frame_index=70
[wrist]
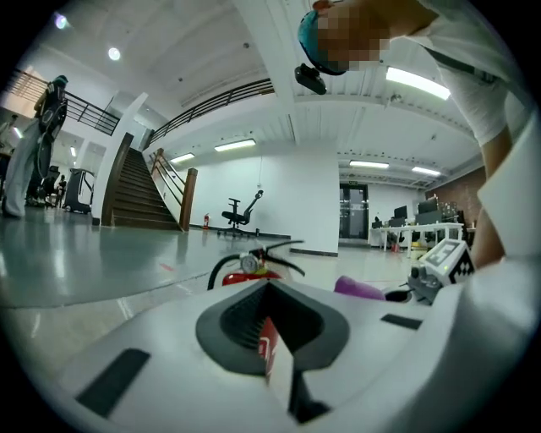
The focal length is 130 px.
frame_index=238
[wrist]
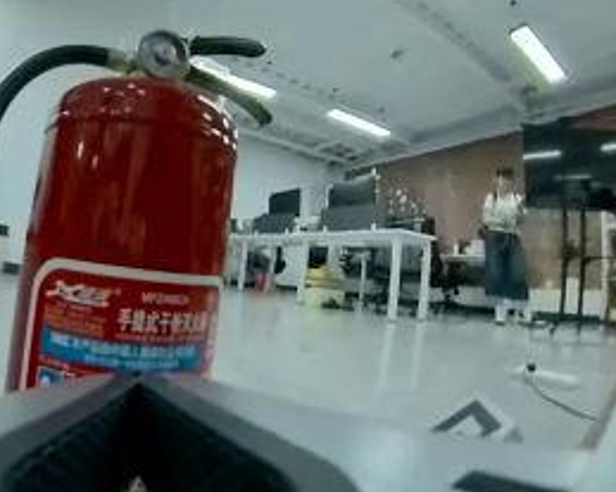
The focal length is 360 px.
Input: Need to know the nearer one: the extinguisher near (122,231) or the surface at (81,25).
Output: The extinguisher near (122,231)
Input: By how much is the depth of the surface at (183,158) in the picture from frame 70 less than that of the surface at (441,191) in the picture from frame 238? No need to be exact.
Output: 255 centimeters
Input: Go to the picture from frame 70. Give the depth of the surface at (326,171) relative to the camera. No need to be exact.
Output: 270 centimeters
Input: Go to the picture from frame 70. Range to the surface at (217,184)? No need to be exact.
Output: 358 centimeters
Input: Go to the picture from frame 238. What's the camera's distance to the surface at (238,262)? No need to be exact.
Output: 593 centimeters
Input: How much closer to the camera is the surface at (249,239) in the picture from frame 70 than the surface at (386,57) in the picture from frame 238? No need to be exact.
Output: 196 centimeters
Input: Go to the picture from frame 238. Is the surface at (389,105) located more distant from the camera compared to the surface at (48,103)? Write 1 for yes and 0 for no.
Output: 1
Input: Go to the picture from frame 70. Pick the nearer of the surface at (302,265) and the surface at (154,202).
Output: The surface at (302,265)
